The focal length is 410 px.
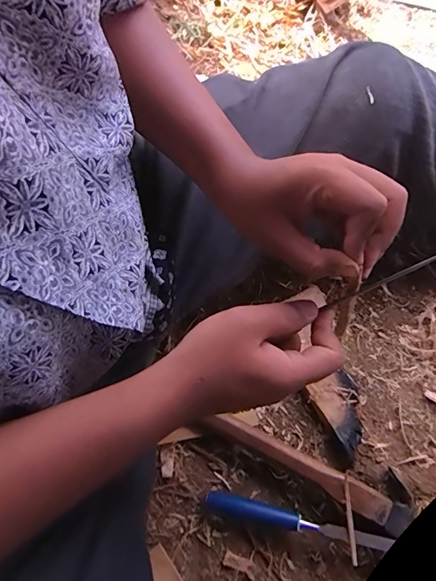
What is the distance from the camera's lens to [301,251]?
28.9 centimetres

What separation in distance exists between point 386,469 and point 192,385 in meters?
0.356

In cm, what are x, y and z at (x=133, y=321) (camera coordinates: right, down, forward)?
(-5.9, 2.1, 28.6)

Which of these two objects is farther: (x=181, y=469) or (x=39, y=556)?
(x=181, y=469)

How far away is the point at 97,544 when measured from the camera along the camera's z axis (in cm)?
29.7

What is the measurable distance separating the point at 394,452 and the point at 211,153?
428 mm

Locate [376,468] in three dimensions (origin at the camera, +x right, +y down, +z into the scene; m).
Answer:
(0.193, 0.217, 0.498)

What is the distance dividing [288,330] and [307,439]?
0.275 metres

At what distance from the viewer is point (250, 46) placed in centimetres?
78.4

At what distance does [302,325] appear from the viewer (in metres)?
0.306

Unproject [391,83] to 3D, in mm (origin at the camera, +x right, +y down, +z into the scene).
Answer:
(180, -215, 425)

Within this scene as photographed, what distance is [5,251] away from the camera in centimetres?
20.9

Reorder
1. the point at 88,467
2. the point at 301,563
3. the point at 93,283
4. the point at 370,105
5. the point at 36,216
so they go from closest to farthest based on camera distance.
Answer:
the point at 36,216, the point at 93,283, the point at 88,467, the point at 370,105, the point at 301,563

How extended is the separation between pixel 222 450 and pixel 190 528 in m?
0.094

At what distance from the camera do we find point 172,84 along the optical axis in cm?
32.0

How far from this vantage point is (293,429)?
1.705ft

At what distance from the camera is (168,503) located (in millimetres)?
494

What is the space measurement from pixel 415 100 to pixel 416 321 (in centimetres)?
28.7

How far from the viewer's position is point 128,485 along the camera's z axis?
32.5 cm

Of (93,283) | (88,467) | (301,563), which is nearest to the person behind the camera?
(93,283)

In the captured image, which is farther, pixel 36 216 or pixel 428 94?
pixel 428 94

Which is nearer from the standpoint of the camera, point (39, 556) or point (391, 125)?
point (39, 556)

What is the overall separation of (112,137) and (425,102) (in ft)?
1.150
